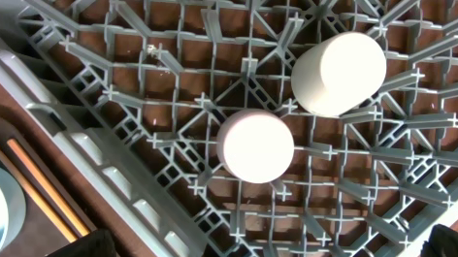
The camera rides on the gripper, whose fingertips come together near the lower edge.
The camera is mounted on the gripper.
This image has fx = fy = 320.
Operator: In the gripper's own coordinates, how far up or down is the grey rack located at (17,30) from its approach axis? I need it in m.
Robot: 0.041 m up
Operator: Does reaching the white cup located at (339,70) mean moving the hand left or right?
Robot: right
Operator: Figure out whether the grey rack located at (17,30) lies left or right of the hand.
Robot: left
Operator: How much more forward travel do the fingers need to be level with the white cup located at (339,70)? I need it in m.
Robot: approximately 0.187 m
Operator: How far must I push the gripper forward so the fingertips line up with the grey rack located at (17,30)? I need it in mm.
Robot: approximately 265 mm
